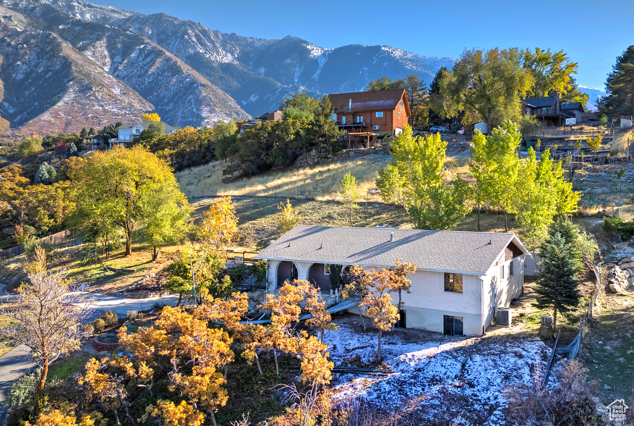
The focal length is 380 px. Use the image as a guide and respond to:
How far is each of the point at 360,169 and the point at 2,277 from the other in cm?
4416

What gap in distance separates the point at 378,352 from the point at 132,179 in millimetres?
32209

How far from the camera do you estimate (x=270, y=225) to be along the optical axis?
42.8m

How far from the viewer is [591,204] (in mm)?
35469

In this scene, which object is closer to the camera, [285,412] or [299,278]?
[285,412]

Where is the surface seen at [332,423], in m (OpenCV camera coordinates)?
(0.56, 7.77, 13.95)

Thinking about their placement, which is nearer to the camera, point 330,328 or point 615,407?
point 615,407

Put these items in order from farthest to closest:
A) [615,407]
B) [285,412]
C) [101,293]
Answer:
1. [101,293]
2. [285,412]
3. [615,407]

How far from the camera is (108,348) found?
2219cm

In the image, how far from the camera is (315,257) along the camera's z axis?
925 inches

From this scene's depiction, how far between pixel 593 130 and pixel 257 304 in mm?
64499

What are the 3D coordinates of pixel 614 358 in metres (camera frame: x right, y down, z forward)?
(12.72, 6.21, 16.19)

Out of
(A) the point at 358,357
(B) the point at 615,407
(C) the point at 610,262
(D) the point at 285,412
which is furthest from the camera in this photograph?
(C) the point at 610,262

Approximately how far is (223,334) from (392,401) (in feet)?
26.3

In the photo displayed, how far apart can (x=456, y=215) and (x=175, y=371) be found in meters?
23.2

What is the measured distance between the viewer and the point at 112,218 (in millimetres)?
37781

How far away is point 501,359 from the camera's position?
16703mm

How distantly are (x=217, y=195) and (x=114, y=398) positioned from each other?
137ft

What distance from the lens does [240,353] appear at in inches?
805

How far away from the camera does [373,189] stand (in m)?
47.6

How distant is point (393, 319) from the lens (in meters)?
17.3

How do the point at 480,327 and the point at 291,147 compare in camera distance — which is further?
the point at 291,147

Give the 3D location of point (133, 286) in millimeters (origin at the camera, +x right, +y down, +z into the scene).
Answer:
(-15667, 6262, 32312)
